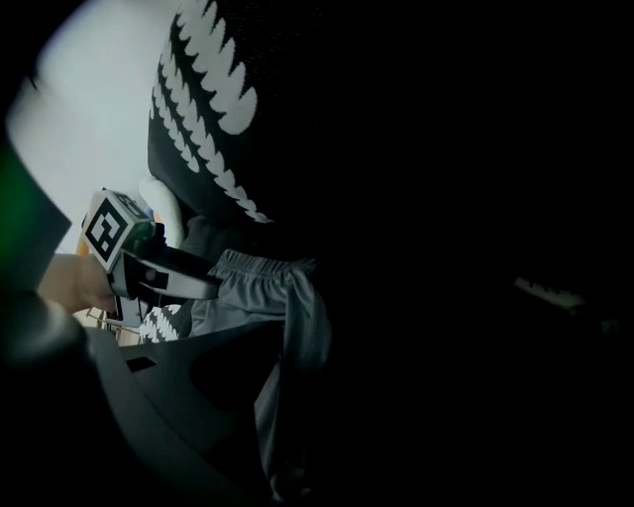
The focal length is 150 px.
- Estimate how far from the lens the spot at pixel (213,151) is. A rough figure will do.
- 10 cm.
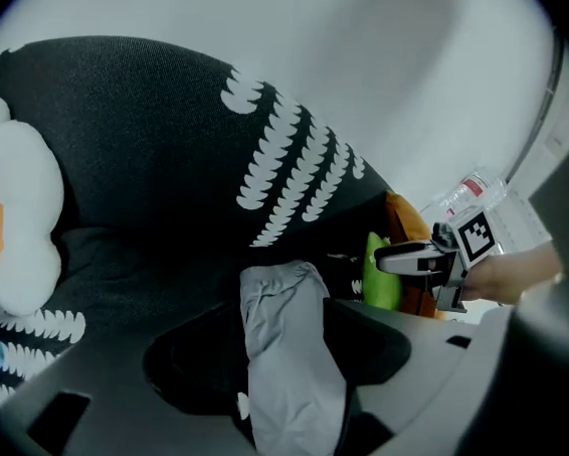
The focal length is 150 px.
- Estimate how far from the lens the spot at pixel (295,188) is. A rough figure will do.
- 25 cm.
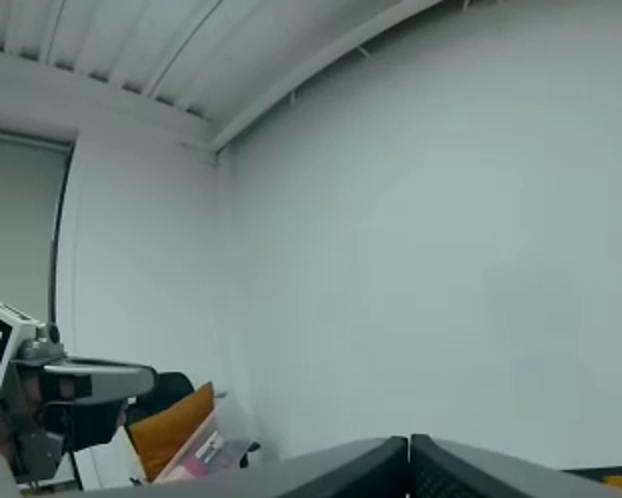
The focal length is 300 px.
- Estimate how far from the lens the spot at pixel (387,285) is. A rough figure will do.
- 128 cm.
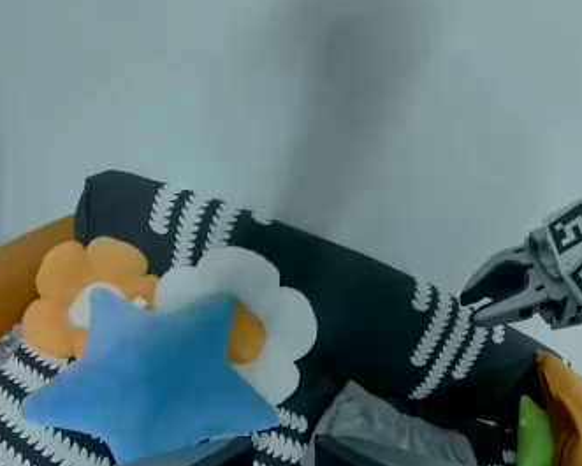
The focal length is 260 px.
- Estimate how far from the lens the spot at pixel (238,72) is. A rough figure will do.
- 51 cm.
